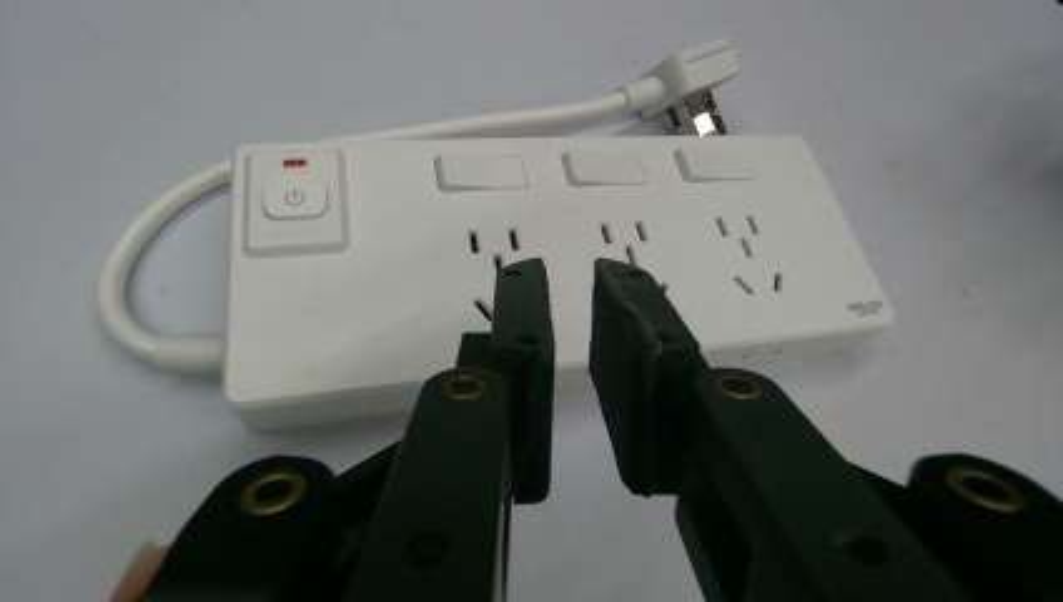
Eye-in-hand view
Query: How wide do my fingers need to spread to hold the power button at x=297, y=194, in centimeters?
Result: 1.8 centimeters
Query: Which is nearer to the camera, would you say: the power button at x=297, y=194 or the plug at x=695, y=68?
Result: The power button
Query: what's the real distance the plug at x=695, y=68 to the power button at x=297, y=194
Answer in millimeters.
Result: 155 millimeters
